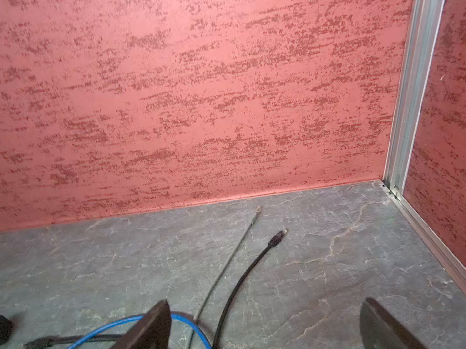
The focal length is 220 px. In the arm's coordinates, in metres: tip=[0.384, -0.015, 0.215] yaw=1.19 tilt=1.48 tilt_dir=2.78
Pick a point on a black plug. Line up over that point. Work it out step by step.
Black plug: at (278, 237)
Where the gripper would land: below the picture
Error right in the picture ≈ -0.004 m
Error up in the picture ≈ 0.234 m
Picture right, in the arm's axes = (cos(yaw), sin(yaw)) = (cos(1.19), sin(1.19)) = (0.372, 0.928)
Picture up, in the arm's axes = (-sin(yaw), cos(yaw)) = (-0.928, 0.372)
Move = error right × picture right + error up × picture up = -0.004 × (0.372, 0.928) + 0.234 × (-0.928, 0.372) = (-0.219, 0.083) m
Goal = tip + move = (0.384, -0.015) + (-0.219, 0.083) = (0.165, 0.068) m
Length of the move = √((-0.219)² + 0.083²) = 0.234 m
Lined up before moving (within 0.02 m)? 0.234 ≥ 0.02, so no
